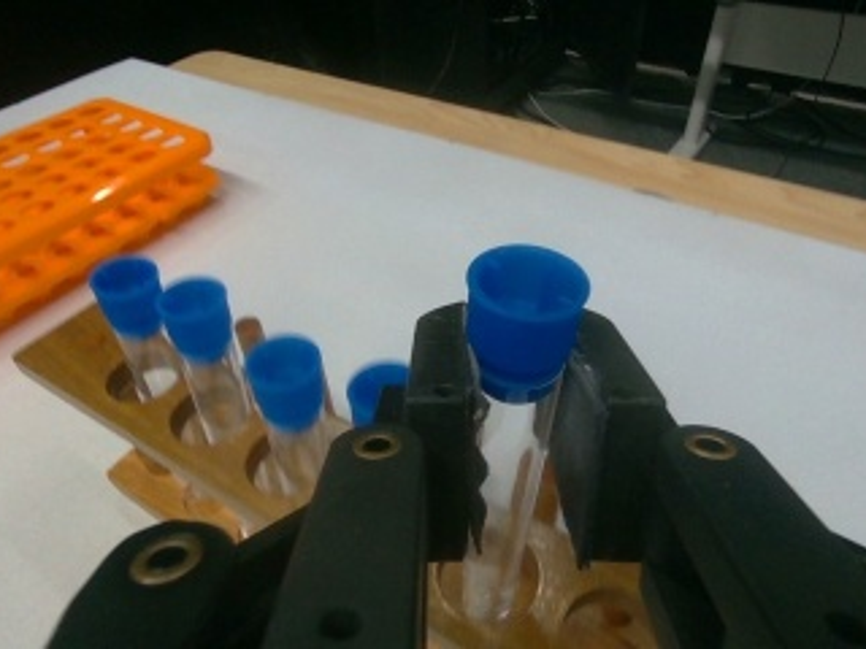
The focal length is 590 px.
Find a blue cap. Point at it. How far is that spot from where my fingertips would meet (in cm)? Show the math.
Where the fingertips would meet: at (497, 358), depth ~ 11.2 cm
Blue cap: at (282, 363), depth ~ 12.9 cm
Forward = object depth - fingertip depth = 12.9 - 11.2 = 1.7 cm
Right of the fingertips ~ -4.6 cm
Down from the fingertips ~ 0.2 cm
Distance = sqrt(forward**2 + right**2 + down**2) = sqrt(1.7**2 + (-4.6)**2 + 0.2**2) = 4.9 cm
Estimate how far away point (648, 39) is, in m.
1.963
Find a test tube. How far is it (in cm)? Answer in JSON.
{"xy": [123, 279], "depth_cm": 15.5}
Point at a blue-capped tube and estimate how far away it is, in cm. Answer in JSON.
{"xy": [196, 301], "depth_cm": 14.7}
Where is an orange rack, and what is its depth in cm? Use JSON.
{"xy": [4, 220], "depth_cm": 31.5}
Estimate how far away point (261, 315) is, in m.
0.324
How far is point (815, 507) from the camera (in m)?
0.232
